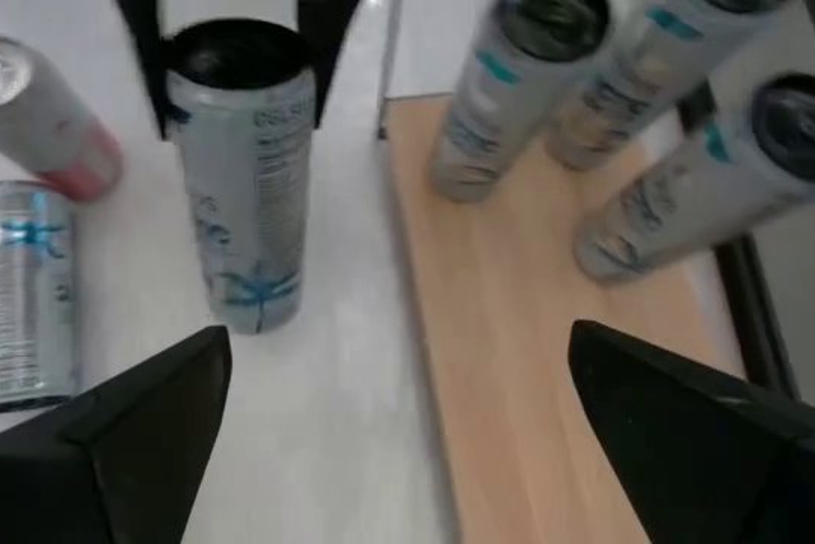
<question>What is the forward (approach-axis) distance from the jaw tips to the silver can @ (752, 166)? Roughly is fine. Tell me briefly.</question>
<answer>Looks like 12 centimetres.</answer>
<question>Does the silver can @ (752, 166) lie on the left-hand or right-hand side of the gripper? Tell me briefly.</question>
<answer>Looks like right.</answer>
